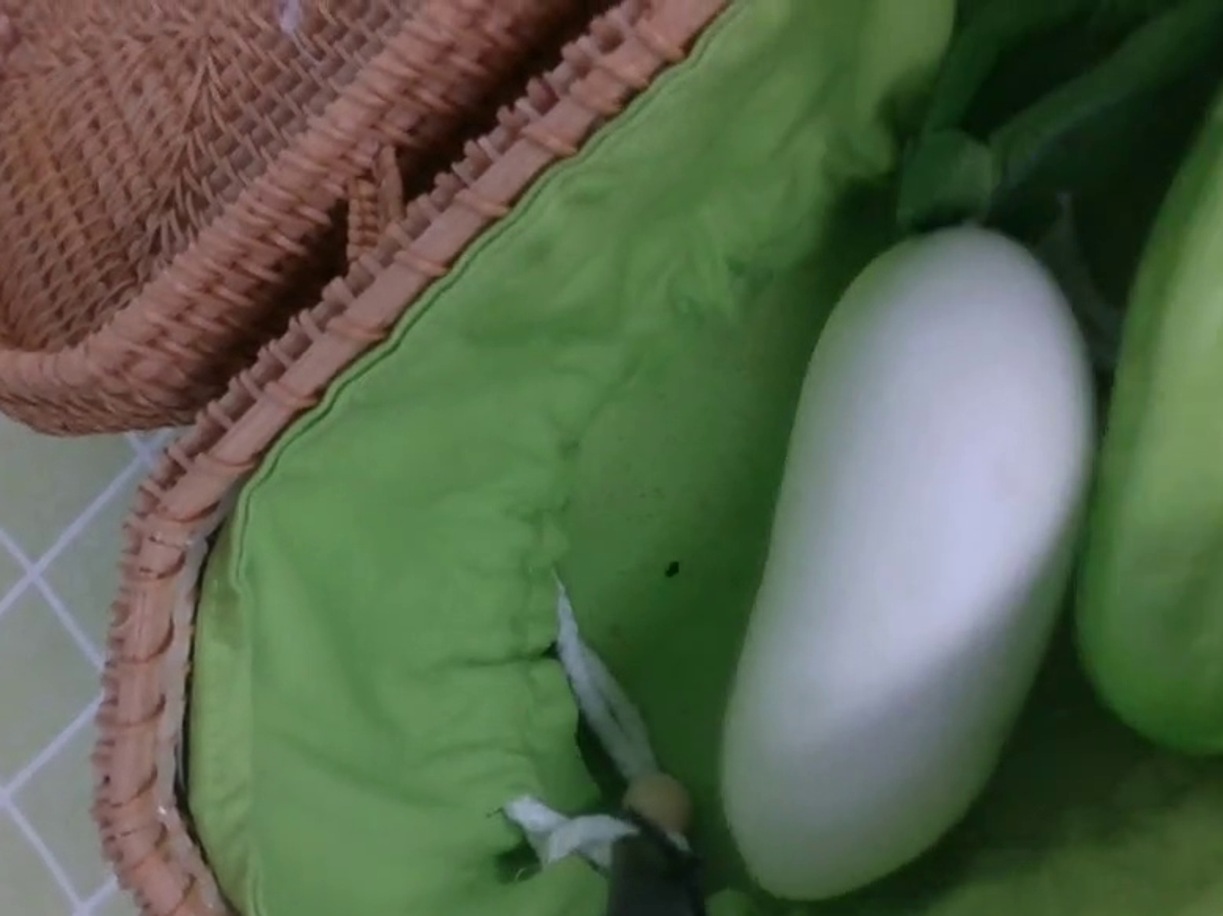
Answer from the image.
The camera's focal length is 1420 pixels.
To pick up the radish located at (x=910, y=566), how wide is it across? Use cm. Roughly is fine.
5

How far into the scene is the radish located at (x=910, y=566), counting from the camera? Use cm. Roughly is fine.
24

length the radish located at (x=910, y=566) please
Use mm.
118

